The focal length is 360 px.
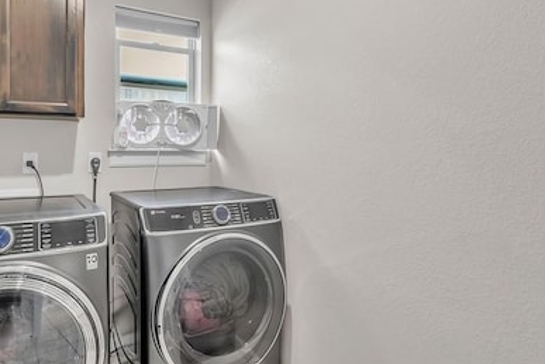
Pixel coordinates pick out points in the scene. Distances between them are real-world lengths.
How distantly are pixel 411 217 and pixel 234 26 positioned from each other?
1.67 metres

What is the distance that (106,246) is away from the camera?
4.32 feet

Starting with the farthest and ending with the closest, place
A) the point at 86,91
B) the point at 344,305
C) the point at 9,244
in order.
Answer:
1. the point at 86,91
2. the point at 344,305
3. the point at 9,244

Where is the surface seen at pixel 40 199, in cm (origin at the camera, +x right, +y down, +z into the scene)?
(-124, 9, 174)

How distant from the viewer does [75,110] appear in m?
1.73

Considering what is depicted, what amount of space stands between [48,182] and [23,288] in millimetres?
1020

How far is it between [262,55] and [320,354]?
5.25 feet

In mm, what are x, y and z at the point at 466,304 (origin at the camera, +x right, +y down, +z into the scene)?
(592, 375, 1242)

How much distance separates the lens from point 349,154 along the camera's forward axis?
1.58 meters

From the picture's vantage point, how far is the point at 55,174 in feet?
6.51

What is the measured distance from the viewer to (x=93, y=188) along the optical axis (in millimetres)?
2133

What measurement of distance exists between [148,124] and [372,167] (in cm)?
148

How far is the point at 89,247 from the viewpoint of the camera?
127cm

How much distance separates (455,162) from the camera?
4.06 feet

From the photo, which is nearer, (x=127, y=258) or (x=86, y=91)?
(x=127, y=258)

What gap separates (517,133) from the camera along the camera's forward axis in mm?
1100

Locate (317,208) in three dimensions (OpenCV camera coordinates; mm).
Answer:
(197, 118, 1752)

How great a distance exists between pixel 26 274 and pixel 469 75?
1596mm

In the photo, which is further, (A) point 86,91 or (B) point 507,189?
(A) point 86,91

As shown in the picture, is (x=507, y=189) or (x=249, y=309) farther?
(x=249, y=309)

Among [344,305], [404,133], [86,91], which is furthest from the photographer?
[86,91]

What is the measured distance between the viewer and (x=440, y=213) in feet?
4.23

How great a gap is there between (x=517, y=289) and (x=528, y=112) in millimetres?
495
